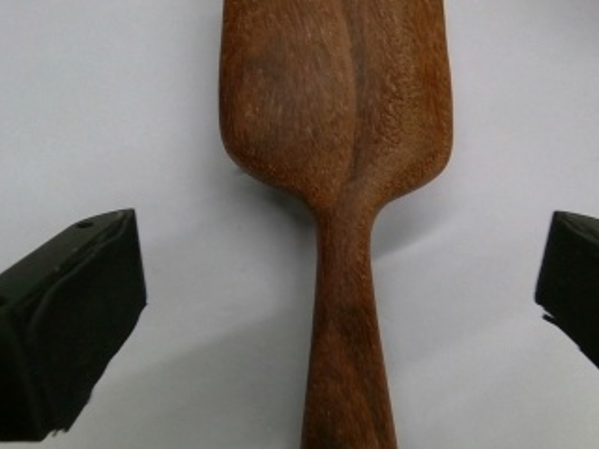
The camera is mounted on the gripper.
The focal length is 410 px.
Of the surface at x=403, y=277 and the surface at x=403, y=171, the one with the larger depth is the surface at x=403, y=277.
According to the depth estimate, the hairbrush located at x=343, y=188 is 12.6 centimetres from the camera.
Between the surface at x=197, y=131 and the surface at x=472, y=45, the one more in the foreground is the surface at x=197, y=131.
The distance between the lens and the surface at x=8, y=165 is 15.4 centimetres.
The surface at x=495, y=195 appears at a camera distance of 17.1 centimetres.
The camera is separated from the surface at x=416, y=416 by 13.8 centimetres.
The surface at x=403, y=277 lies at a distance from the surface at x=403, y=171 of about 4.5 centimetres.
